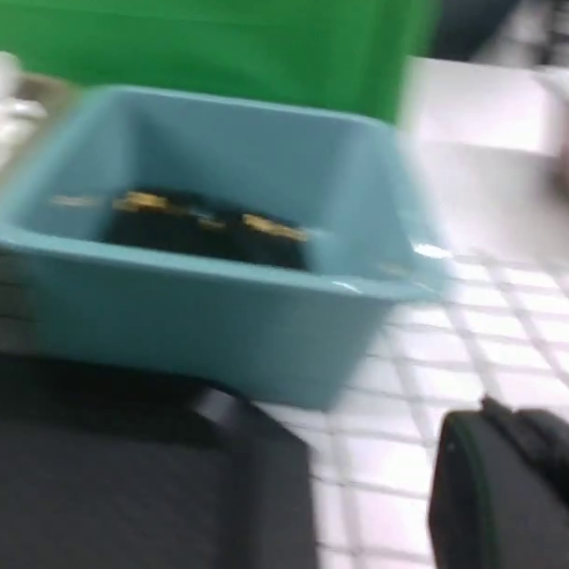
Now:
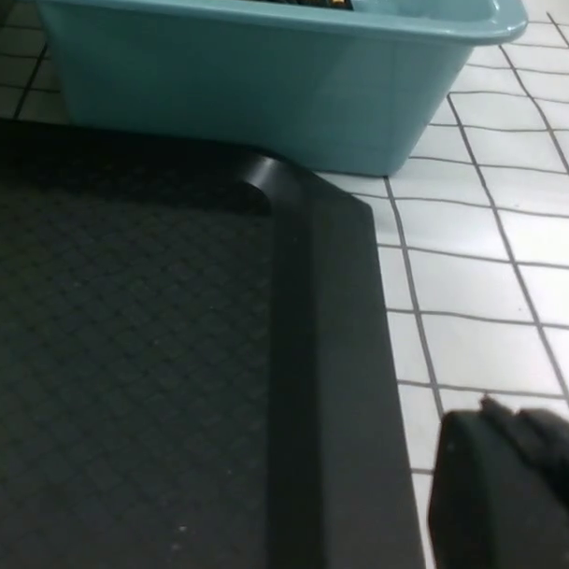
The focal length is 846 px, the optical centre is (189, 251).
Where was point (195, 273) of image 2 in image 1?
[147, 508]
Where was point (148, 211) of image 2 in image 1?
[106, 443]
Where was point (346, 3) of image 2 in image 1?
[295, 242]
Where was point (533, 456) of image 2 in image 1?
on the gripper
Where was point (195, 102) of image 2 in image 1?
[154, 339]
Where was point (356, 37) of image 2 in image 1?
[301, 294]
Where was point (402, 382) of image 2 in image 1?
out of view
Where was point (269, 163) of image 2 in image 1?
[219, 398]
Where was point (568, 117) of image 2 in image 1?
[497, 352]
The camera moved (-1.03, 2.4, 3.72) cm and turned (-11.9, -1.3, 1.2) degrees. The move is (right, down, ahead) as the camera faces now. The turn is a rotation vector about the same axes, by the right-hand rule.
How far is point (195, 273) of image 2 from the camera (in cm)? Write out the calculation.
Same point in image 1: (147, 508)
Lens distortion: small
Corrected for the turn = (147, 508) rotated by (11.9, 1.3, -1.2) degrees = (171, 325)
Shift in y = 325 - 273 = 52 px
Pixels from centre = 325 - 251 = 74 px
Depth = (focal length * move down - pixels from centre * move ahead) / shift = (846 * 2.4 - 74 * 3.72) / 52 = (2030.4 - 275.28) / 52 = 1755.12 / 52 = 33.8 cm
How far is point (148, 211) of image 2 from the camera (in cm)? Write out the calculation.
Same point in image 1: (106, 443)
Lens distortion: small
Corrected for the turn = (106, 443) rotated by (11.9, 1.3, -1.2) degrees = (129, 265)
Shift in y = 265 - 211 = 54 px
Pixels from centre = 265 - 251 = 14 px
Depth = (focal length * move down - pixels from centre * move ahead) / shift = (846 * 2.4 - 14 * 3.72) / 54 = (2030.4 - 52.08) / 54 = 1978.32 / 54 = 36.6 cm
